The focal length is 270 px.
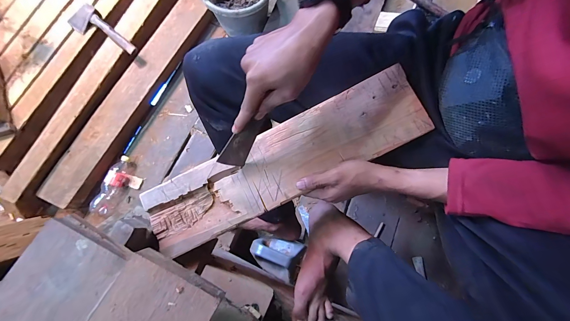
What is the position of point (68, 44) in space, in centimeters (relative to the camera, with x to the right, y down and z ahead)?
(-78.9, -42.4, 98.7)

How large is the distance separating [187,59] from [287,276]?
0.564m

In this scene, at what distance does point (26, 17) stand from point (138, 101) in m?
0.496

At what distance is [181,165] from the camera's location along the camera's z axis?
1.028 m

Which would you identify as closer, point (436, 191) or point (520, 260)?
point (520, 260)

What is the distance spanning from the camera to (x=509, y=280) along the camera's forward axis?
28.5cm

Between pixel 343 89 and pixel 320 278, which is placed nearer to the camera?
pixel 343 89

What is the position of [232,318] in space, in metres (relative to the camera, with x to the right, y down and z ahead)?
(-0.078, 0.235, 0.403)

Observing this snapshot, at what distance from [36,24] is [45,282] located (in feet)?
3.752

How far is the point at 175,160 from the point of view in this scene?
1.023 meters

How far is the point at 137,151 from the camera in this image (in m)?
1.035

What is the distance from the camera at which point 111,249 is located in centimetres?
31.9

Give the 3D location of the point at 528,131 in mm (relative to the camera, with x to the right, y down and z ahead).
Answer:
(270, -32, 300)

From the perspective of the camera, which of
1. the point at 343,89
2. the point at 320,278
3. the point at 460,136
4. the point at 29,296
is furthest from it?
the point at 320,278

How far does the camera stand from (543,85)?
27.8 centimetres

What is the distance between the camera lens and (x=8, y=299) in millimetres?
293

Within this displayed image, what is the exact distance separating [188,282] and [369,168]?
0.282m

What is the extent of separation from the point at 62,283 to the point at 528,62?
56.8cm

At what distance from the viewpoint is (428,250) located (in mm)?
1041

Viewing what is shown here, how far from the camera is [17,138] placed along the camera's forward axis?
2.966 feet

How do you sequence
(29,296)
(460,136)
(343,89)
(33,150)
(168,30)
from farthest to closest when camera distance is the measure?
(168,30) > (33,150) > (343,89) > (460,136) > (29,296)

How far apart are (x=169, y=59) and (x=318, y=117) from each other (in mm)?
856

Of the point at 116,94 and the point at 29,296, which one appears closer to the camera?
the point at 29,296
